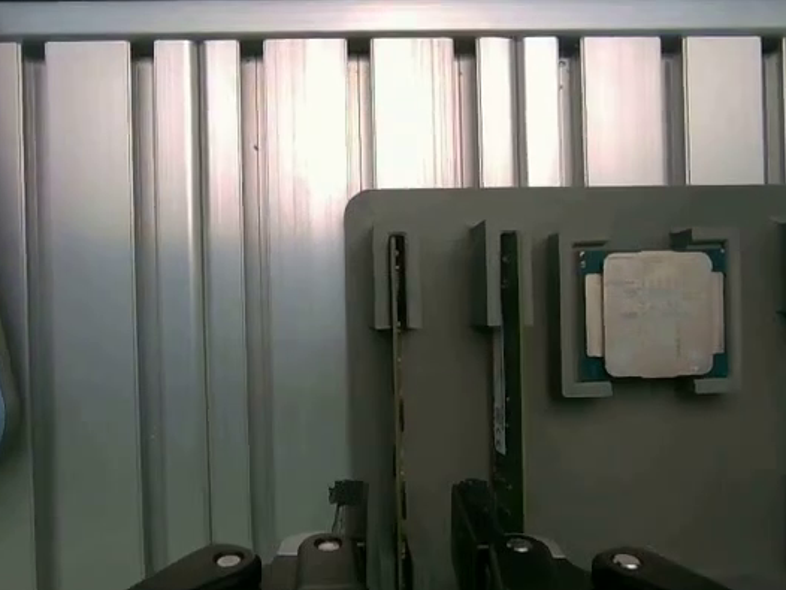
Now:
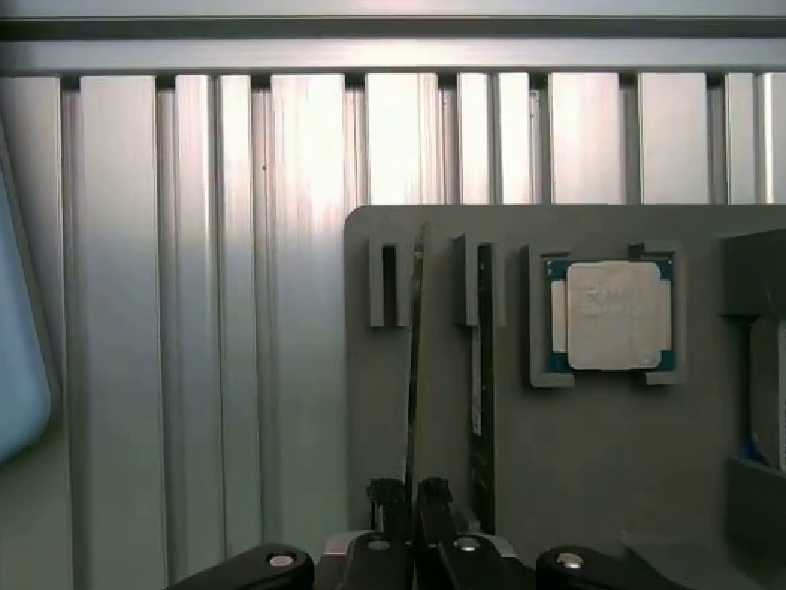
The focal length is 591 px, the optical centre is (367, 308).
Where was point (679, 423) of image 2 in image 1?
[731, 437]
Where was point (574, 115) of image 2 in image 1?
[609, 85]
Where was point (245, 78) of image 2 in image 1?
[234, 44]
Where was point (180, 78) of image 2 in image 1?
[159, 44]
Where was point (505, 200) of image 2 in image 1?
[531, 183]
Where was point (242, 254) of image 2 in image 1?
[231, 244]
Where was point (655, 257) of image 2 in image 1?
[704, 246]
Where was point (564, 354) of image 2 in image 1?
[600, 359]
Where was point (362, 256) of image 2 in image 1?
[366, 246]
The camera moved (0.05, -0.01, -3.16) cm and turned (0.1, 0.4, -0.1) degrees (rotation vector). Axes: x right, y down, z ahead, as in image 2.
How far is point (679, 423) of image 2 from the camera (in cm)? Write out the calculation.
Same point in image 1: (731, 437)
Lens distortion: small
Without the rotation = (731, 437) rotated by (-0.1, -0.4, 0.1) degrees = (725, 438)
Disparity in x = 725 - 679 = 46 px
Pixels from centre = 725 - 367 = 358 px
Depth = (focal length * move right - pixels from centre * move ahead) / disparity = (591 * 0.05 - 358 * (-3.16)) / 46 = (29.55 - (-1131.28)) / 46 = 1160.83 / 46 = 25.2 cm
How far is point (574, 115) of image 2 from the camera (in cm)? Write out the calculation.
Same point in image 1: (609, 85)
Lens distortion: small
Without the rotation = (609, 85) rotated by (-0.1, -0.4, 0.1) degrees = (604, 87)
Disparity in x = 604 - 574 = 30 px
Pixels from centre = 604 - 367 = 237 px
Depth = (focal length * move right - pixels from centre * move ahead) / disparity = (591 * 0.05 - 237 * (-3.16)) / 30 = (29.55 - (-748.92)) / 30 = 778.47 / 30 = 25.9 cm
